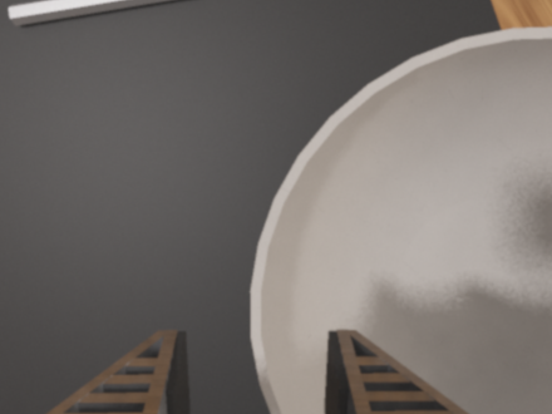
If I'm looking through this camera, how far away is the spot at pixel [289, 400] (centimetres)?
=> 19.3 cm
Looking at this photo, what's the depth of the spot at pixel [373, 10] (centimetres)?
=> 22.8 cm
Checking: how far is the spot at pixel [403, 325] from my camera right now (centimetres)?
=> 22.9 cm
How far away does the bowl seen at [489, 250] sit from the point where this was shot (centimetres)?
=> 22.5 cm
